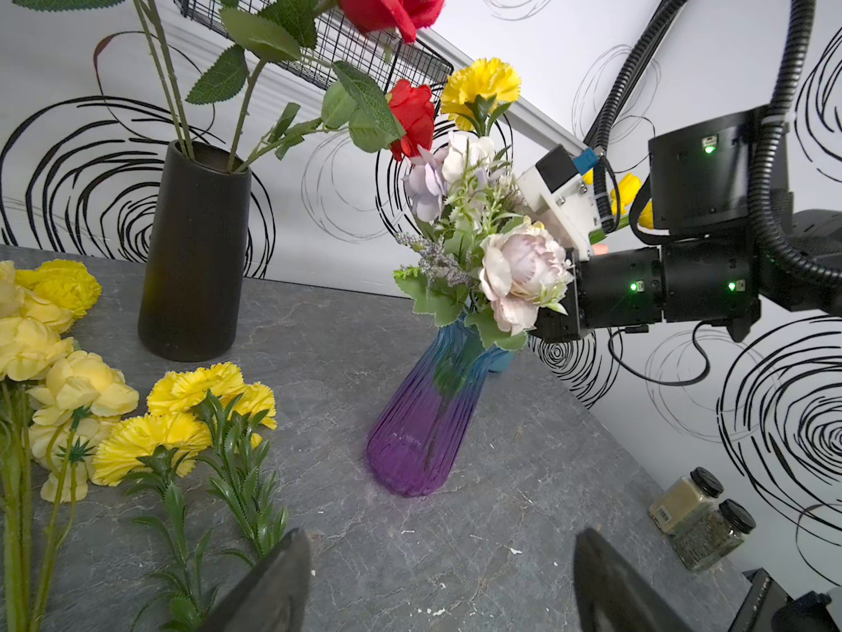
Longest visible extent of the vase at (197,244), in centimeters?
About 22.1 cm, I think.

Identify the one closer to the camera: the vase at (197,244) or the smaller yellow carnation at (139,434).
The smaller yellow carnation, it seems.

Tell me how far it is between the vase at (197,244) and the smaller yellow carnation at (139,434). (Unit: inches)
My estimate is 6.9 in.

